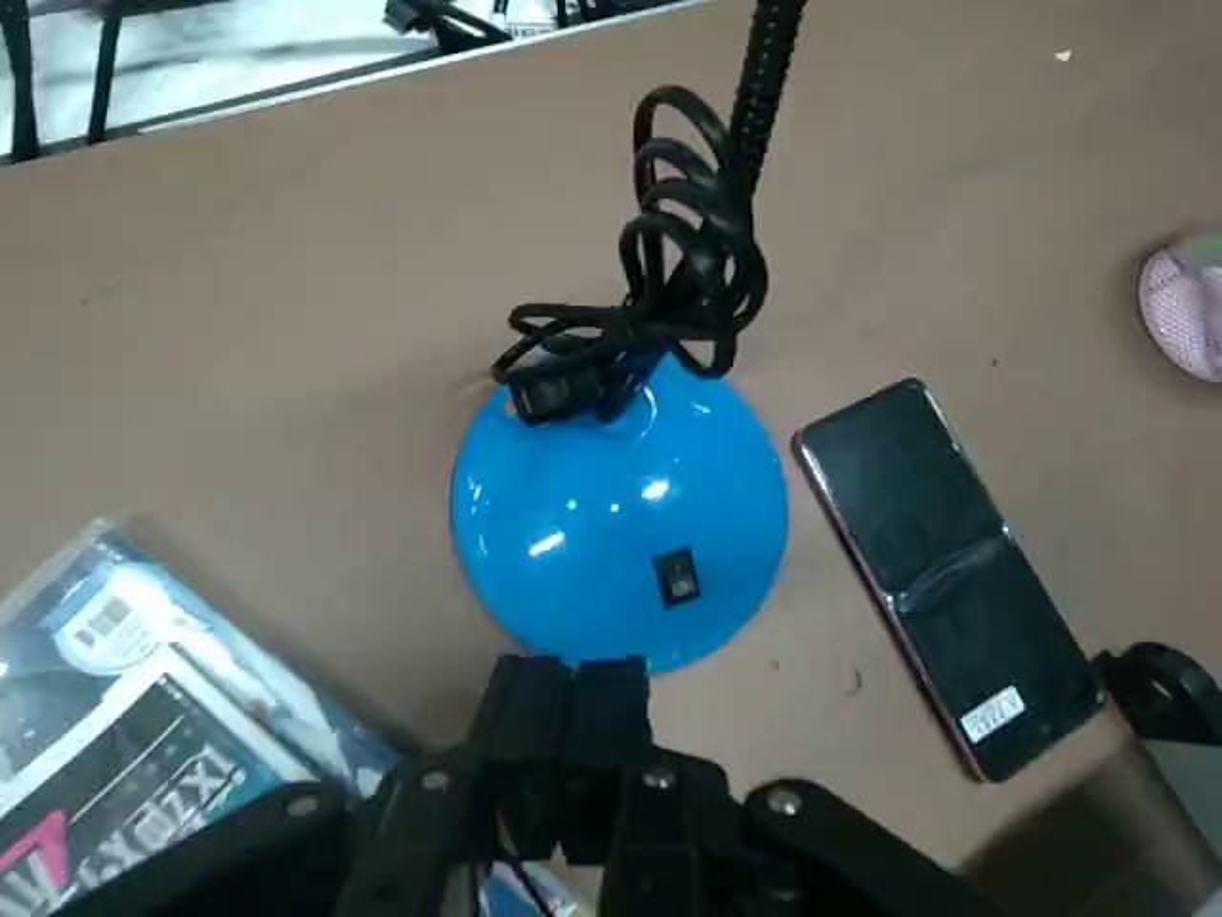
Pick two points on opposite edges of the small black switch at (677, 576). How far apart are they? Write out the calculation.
True size ≈ 1.9 cm
Edges: (672, 553), (683, 603)
Size in the image = sqrt((683 - 672)^2 + (603 - 553)^2) = 51 px
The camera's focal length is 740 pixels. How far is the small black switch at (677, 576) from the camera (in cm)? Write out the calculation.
Distance from the camera = focal length * true size / size in the image = 740 * 1.9 / 51 = 27.6 cm
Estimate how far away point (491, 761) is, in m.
0.105
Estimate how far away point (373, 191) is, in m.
0.322
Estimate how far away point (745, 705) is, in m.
0.299
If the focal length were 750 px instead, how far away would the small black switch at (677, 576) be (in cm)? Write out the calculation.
Distance from the camera = focal length * true size / size in the image = 750 * 1.9 / 51 = 27.9 cm
